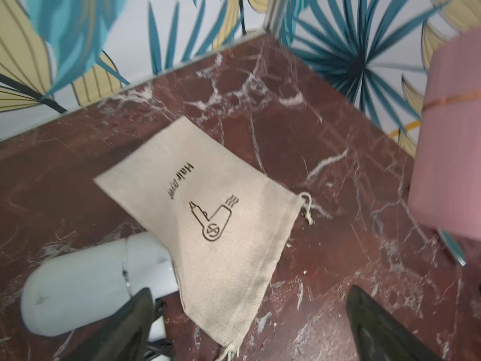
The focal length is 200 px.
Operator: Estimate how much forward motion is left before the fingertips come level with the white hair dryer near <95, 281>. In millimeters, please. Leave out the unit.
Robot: 60
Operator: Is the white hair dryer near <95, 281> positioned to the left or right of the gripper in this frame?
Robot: left
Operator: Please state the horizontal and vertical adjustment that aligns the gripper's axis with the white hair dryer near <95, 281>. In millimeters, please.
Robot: 138 left / 69 down
